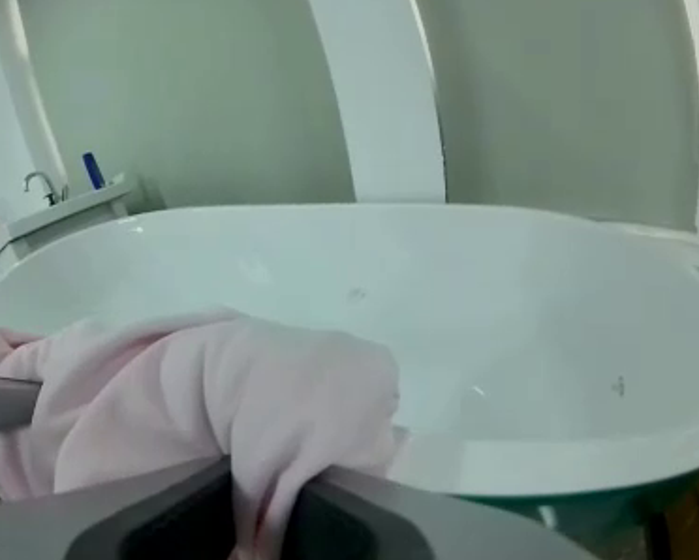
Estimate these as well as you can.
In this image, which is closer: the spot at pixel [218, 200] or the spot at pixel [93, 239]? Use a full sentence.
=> Between the spot at pixel [218, 200] and the spot at pixel [93, 239], the lens is nearest to the spot at pixel [93, 239].
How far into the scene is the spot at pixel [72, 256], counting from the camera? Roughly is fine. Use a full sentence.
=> The distance between the lens and the spot at pixel [72, 256] is 21 inches.
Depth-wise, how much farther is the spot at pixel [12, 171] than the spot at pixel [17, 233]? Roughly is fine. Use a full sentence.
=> The additional distance from the camera to the spot at pixel [12, 171], beyond the spot at pixel [17, 233], is 19 inches.
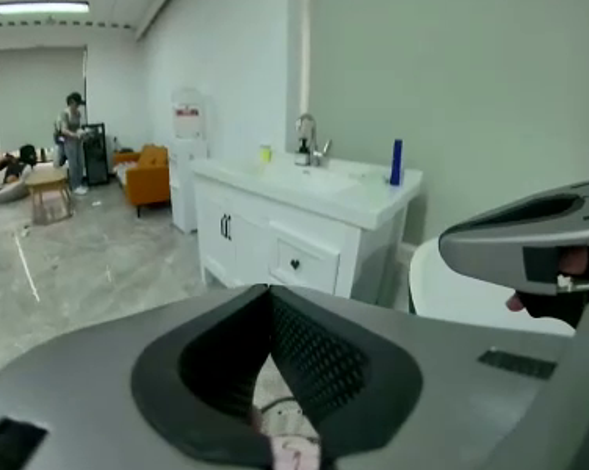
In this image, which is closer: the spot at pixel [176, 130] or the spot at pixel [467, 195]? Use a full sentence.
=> Between the spot at pixel [176, 130] and the spot at pixel [467, 195], the lens is nearest to the spot at pixel [467, 195].
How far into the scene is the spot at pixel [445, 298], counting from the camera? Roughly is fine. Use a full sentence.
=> The distance between the lens and the spot at pixel [445, 298] is 28 inches.
